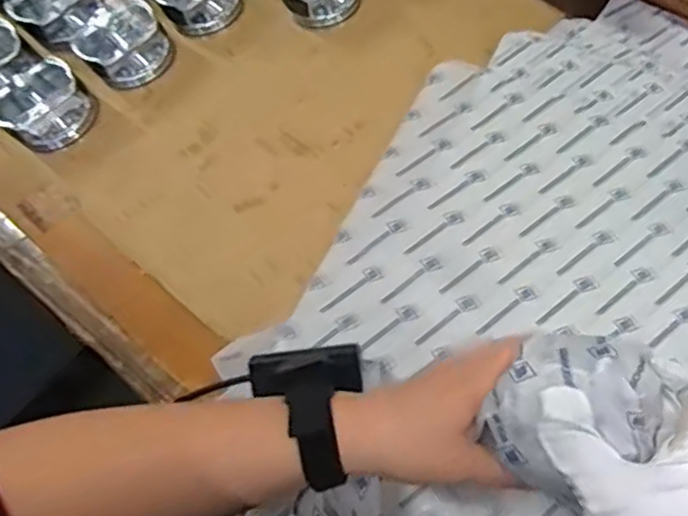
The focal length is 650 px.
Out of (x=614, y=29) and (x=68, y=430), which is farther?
(x=614, y=29)

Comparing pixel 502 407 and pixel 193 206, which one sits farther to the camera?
pixel 193 206

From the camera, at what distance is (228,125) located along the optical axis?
66.8cm

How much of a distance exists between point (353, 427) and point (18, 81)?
52.2 cm

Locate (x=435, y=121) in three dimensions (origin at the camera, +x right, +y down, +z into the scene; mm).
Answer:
(88, -130, 608)

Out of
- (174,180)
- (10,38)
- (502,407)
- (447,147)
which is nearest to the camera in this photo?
(502,407)

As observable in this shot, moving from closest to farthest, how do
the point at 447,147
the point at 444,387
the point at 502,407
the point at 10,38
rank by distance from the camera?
1. the point at 502,407
2. the point at 444,387
3. the point at 447,147
4. the point at 10,38

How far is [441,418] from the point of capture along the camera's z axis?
376 millimetres

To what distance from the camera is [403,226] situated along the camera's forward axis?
56.9cm

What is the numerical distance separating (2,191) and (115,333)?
203 millimetres

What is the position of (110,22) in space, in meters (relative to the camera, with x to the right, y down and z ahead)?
(-0.230, -0.241, 0.711)

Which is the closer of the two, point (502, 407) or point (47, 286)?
point (502, 407)

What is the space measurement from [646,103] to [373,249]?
29.2 cm

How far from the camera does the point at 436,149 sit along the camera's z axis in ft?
1.947

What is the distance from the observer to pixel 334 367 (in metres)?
0.419

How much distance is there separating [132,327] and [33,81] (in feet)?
0.898

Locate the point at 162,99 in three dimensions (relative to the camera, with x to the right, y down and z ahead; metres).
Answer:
(-0.179, -0.163, 0.709)

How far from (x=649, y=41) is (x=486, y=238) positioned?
275mm

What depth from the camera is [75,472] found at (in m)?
0.376

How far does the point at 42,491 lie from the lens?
368 millimetres

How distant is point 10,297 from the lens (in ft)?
3.872

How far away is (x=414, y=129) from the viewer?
61.0cm

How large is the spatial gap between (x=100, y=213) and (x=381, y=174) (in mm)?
265
